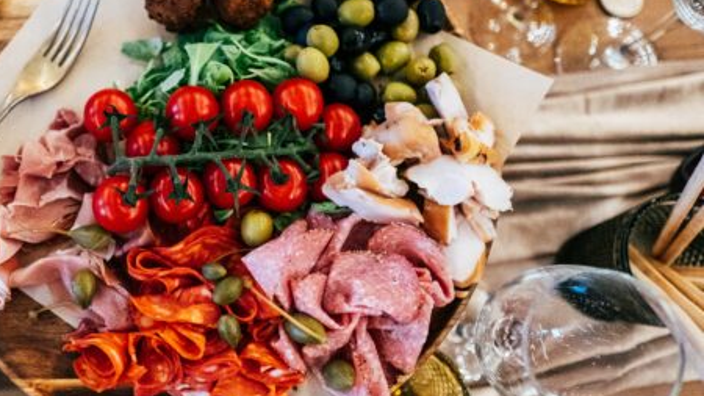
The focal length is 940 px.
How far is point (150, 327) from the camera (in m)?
0.492
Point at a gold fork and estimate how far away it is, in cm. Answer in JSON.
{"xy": [24, 90], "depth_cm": 54.0}
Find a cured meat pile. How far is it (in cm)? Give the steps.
Pixel: (190, 335)
Edges: (71, 335), (302, 373)
Apparent span = √((302 - 71)² + (373 - 335)²) = 234 px
Actual span ≈ 12.3 cm
Depth = focal length × actual span / apparent span = 940 × 12.3 / 234 = 49.4 cm
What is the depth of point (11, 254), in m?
0.511
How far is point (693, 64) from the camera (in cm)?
61.3
